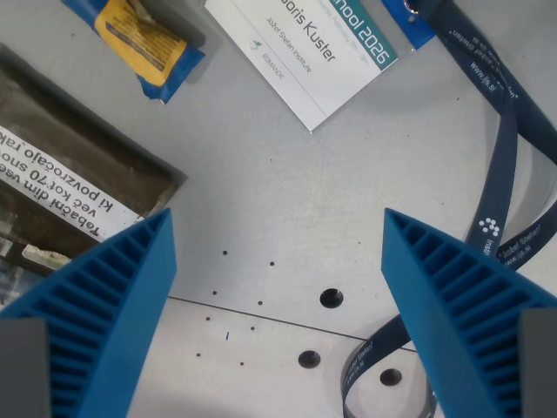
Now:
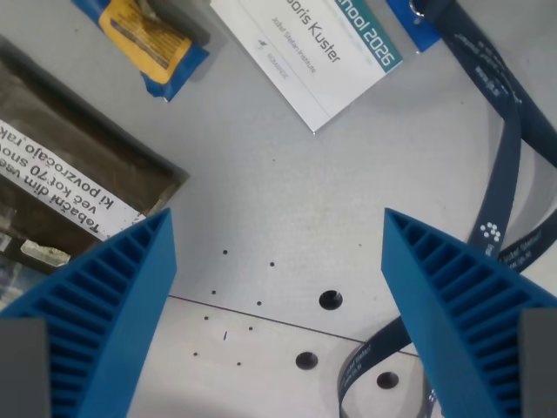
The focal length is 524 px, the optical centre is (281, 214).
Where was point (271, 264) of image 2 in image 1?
[271, 263]
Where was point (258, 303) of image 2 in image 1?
[260, 303]
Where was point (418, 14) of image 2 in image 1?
[412, 11]
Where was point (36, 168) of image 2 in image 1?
[36, 173]
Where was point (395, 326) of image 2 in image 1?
[395, 325]
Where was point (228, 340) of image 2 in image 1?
[230, 340]
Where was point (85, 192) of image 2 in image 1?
[85, 196]
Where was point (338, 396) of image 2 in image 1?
[342, 394]
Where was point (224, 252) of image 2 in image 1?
[224, 252]
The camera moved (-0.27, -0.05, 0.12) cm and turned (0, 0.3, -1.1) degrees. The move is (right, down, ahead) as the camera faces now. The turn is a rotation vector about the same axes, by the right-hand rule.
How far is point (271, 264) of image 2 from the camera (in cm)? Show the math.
In image 1: (271, 263)
Lens distortion: small
Corrected for the turn = (271, 263) rotated by (0, -0.3, 1.1) degrees = (267, 263)
Disparity in x = 267 - 271 = -4 px, too small to triangulate
Depth ~ 39.1 cm
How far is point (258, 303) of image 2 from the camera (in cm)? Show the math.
In image 1: (260, 303)
Lens distortion: small
Corrected for the turn = (260, 303) rotated by (0, -0.3, 1.1) degrees = (256, 303)
Disparity in x = 256 - 258 = -2 px, too small to triangulate
Depth ~ 40.5 cm
